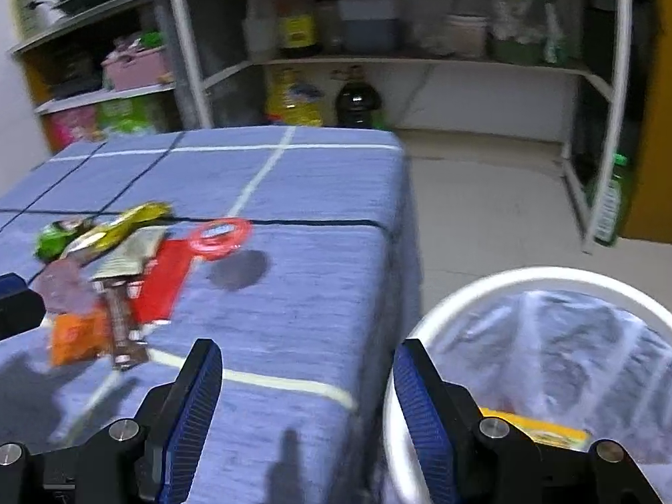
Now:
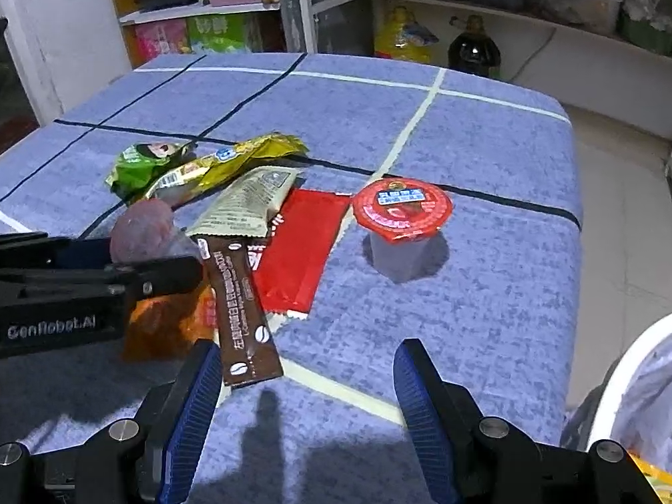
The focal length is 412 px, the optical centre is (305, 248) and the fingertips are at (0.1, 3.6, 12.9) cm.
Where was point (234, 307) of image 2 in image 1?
[119, 322]
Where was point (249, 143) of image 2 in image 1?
[130, 212]
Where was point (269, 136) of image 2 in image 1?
[144, 204]
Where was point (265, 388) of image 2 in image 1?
[141, 369]
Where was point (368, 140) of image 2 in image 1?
[223, 196]
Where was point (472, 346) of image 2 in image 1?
[278, 324]
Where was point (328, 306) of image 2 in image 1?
[182, 313]
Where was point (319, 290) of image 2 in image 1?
[176, 304]
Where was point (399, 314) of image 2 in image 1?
[228, 311]
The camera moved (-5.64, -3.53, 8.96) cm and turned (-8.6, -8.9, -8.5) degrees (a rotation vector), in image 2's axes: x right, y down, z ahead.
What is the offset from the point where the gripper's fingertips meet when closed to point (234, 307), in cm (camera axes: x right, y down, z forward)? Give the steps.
In image 1: (119, 322)
Lens distortion: noticeable, but triangulation still works here
Without the rotation = (119, 322) rotated by (8.6, 8.9, 8.5) degrees = (189, 235)
Parallax in y = 235 - 307 = -72 px
Pixels from centre = 235 - 248 = -13 px
Depth = (focal length · move down - pixels from centre · move ahead) / parallax = (412 · (-3.53) - (-13) · 8.96) / (-72) = (-1454.36 - (-116.48)) / (-72) = -1337.88 / (-72) = 18.6 cm
Right of the camera = (x - centre x) · depth / focal length = (234 - 305) · 18.6 / 412 = -3.2 cm
Down from the camera = (y - centre y) · depth / focal length = (307 - 248) · 18.6 / 412 = 2.7 cm
From the fingertips = (right, down, depth) - fingertips = (-3.2, 2.7, 18.6) - (0.1, 3.6, 12.9) = (-3.3, -0.9, 5.7) cm
Between the fingers? no
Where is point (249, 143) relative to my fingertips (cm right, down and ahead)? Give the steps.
In image 1: (130, 212)
Lens distortion: too large to triangulate
Estimated depth ≈ 27.6 cm
Right of the camera ≈ -3.8 cm
Down from the camera ≈ -7.2 cm
From the fingertips = (right, down, depth) - fingertips = (-3.8, -7.2, 27.6) - (0.1, 3.6, 12.9) = (-3.9, -10.8, 14.7) cm
Between the fingers? no
